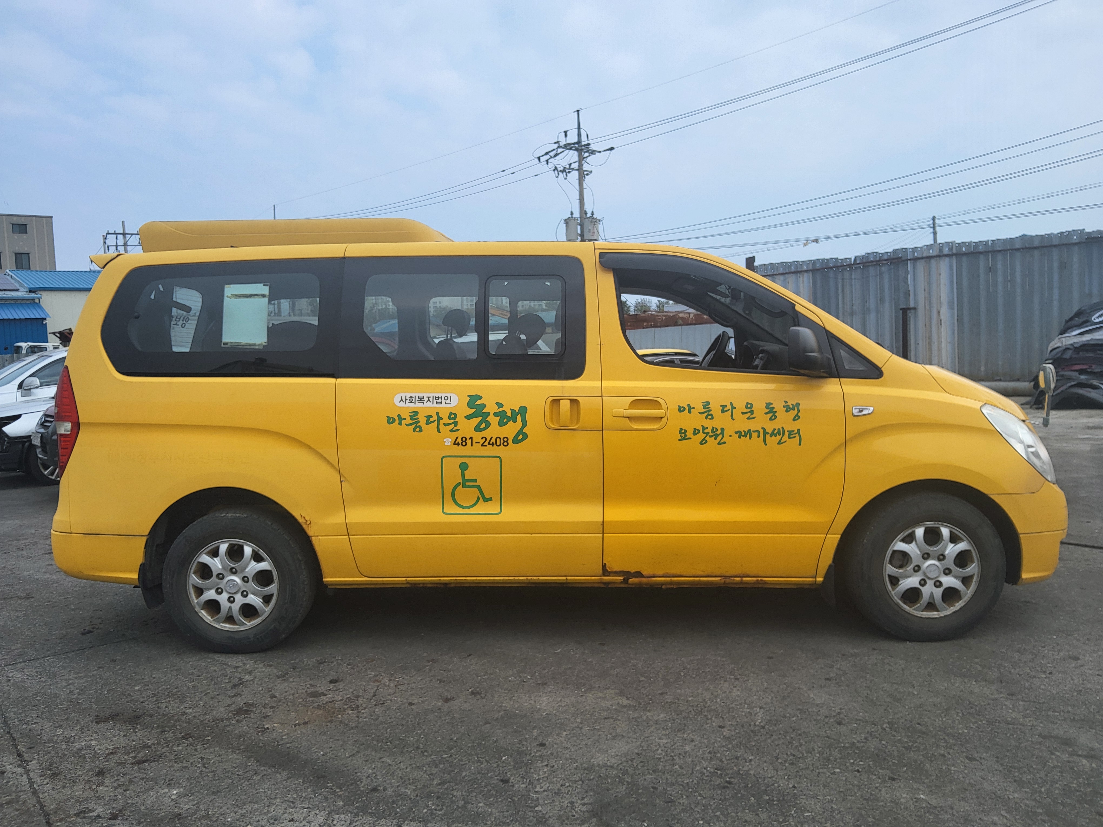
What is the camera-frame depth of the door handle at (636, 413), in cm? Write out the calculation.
Edges: (612, 413), (666, 413)
Physical size across the view ≈ 24.2 cm
Size in the image = 666 - 612 = 54 px
Focal length ≈ 830 px
Distance = focal length · physical size / size in the image = 830 · 24.2 / 54 = 372.0 cm
